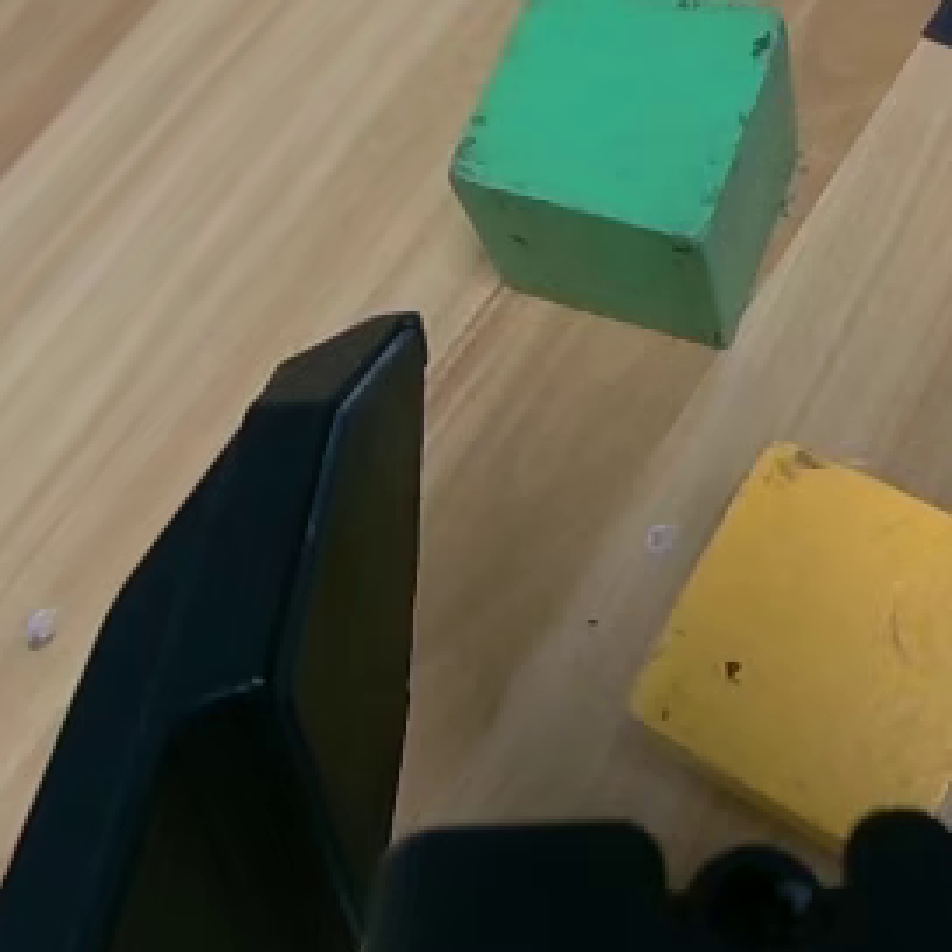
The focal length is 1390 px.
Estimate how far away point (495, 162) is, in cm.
20.1
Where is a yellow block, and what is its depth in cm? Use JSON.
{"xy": [845, 638], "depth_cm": 16.8}
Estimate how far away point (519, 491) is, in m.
0.22
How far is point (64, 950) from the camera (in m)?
0.06
